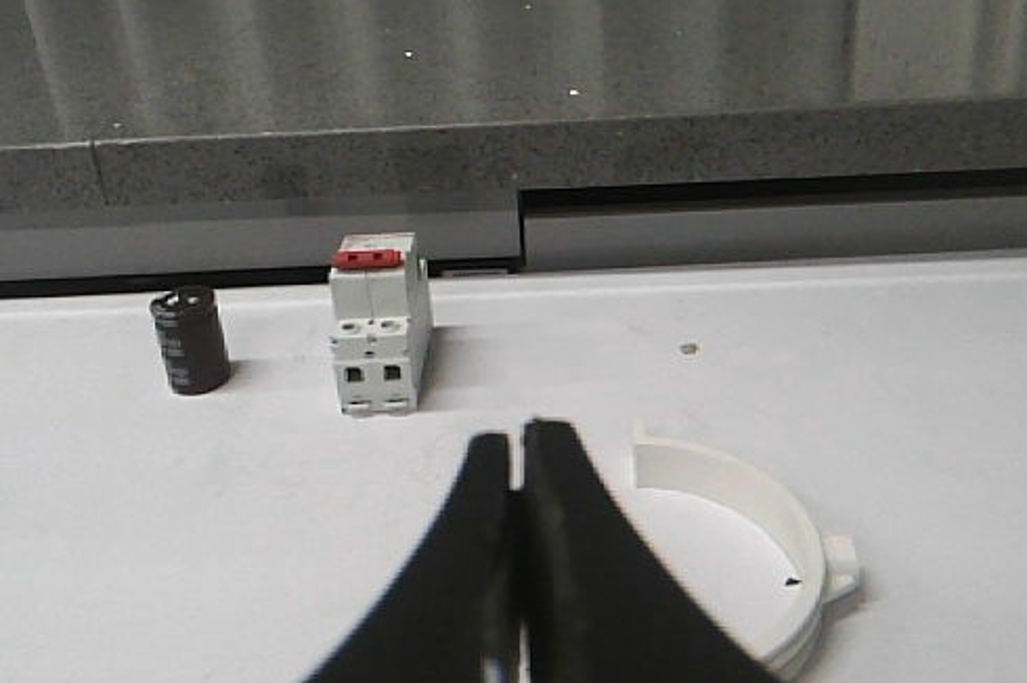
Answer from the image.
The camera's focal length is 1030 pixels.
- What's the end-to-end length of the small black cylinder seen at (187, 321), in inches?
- 2.1 in
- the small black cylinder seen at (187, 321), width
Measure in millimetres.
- 29 mm
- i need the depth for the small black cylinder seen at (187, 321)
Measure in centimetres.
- 48.8 cm
